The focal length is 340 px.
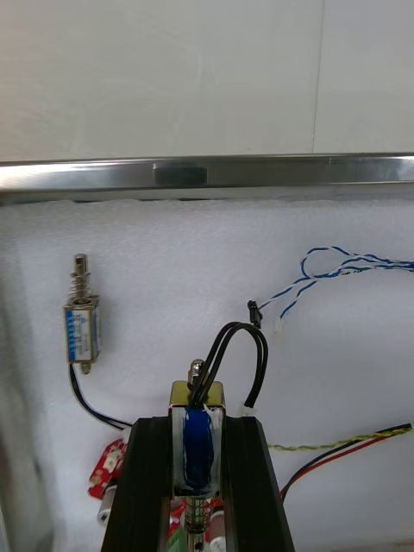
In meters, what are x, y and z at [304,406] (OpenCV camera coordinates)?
(0.062, 0.081, 0.197)

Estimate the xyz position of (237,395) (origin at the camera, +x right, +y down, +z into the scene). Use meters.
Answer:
(0.022, 0.072, 0.192)

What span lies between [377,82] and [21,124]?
16.7 centimetres

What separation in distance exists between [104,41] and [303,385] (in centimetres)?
20.0

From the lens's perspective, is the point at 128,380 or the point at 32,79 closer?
the point at 32,79

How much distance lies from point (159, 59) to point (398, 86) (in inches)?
4.47

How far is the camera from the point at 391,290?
0.597 feet

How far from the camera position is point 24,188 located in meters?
0.14

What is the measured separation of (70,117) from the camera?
6.07 inches

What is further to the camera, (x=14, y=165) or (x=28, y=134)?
(x=28, y=134)

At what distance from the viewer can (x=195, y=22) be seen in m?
0.15

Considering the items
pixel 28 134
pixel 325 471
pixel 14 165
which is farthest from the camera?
pixel 325 471

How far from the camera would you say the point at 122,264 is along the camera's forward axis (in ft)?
0.56

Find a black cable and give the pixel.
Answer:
[216,352]

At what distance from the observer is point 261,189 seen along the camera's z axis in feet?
0.48

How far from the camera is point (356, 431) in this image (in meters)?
0.20

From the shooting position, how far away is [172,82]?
153 millimetres

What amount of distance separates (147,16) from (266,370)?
18.3 centimetres
